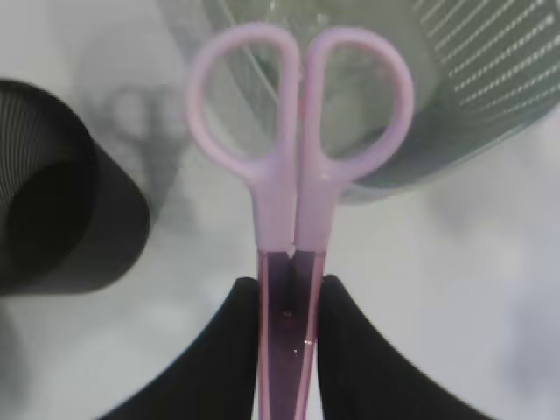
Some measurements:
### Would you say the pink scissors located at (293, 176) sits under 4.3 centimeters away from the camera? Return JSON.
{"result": false}

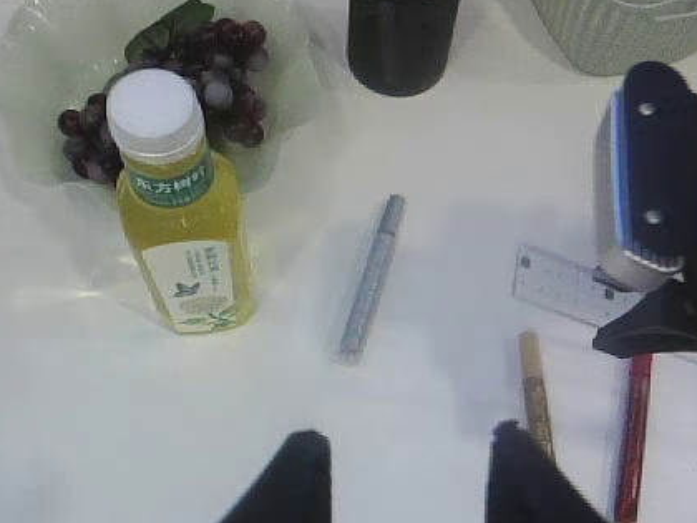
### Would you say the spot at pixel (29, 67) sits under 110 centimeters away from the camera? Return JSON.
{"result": true}

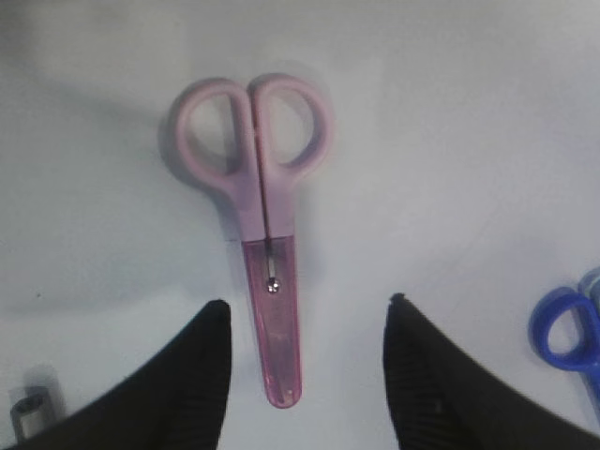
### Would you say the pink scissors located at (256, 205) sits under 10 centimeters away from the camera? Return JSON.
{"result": false}

